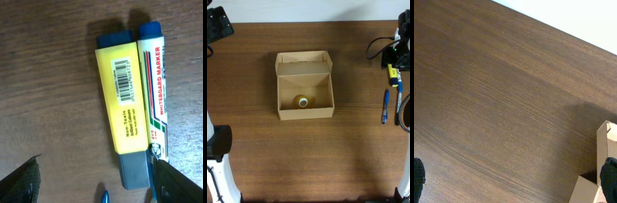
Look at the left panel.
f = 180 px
Query: Side of the blue whiteboard marker at 153,84 with respect to the end effector: left or right? Format: JSON
Result: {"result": "right"}
Query: Sighting down the gripper, is the yellow highlighter at 124,113 within 1 centimeter of that line? Format: JSON
Result: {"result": false}
Query: What is the forward (approach-axis) distance from the jaw tips to the yellow highlighter at 124,113? (in cm) Format: JSON
Result: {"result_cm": 3.7}
